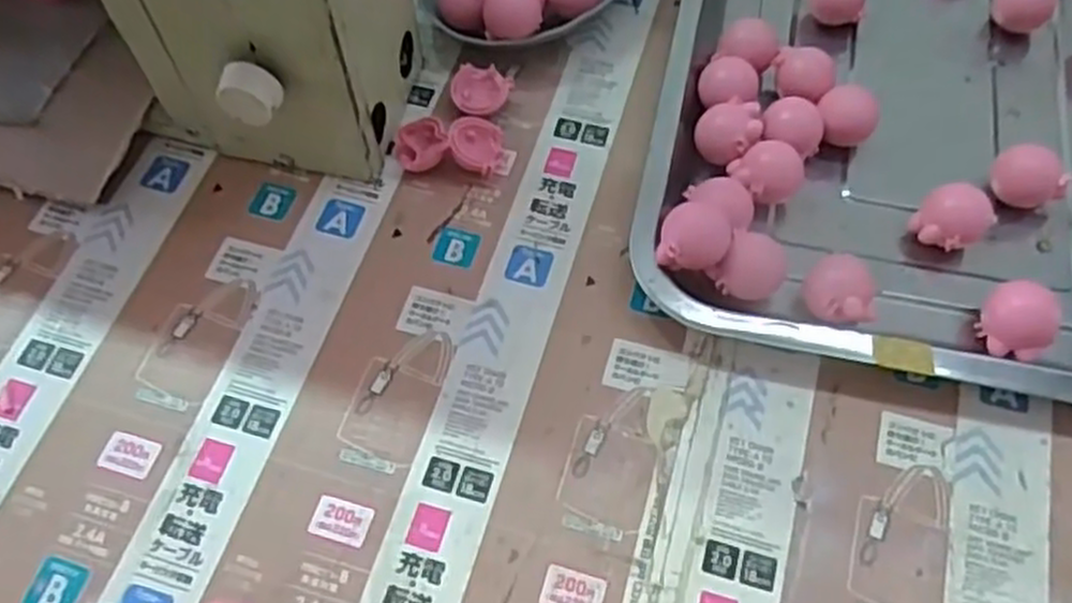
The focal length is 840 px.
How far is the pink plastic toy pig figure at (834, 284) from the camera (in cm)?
36.7
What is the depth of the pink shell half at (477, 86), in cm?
43.9
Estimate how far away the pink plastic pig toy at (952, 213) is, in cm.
38.6
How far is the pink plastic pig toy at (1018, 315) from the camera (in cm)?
36.2
